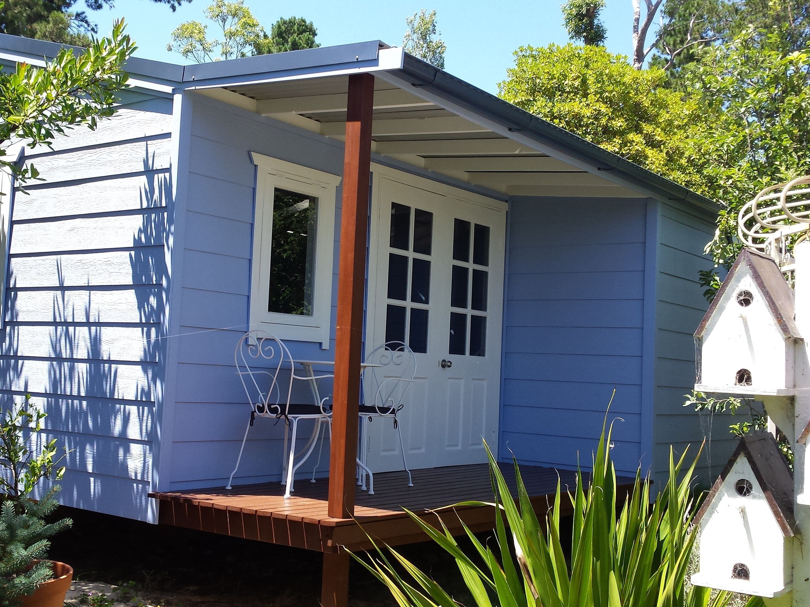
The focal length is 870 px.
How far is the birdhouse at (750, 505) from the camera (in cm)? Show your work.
Edges: (759, 433), (744, 594)
Real span ~ 30.3 cm
Span in pixels = sqrt((759 - 744)**2 + (594 - 433)**2) = 162 px
Distance from the camera = focal length * real span / span in pixels = 870 * 30.3 / 162 = 162.7 cm
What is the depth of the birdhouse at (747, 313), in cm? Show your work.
Edges: (745, 248), (746, 395)
Real span ~ 27.5 cm
Span in pixels = sqrt((746 - 745)**2 + (395 - 248)**2) = 147 px
Distance from the camera = focal length * real span / span in pixels = 870 * 27.5 / 147 = 162.8 cm
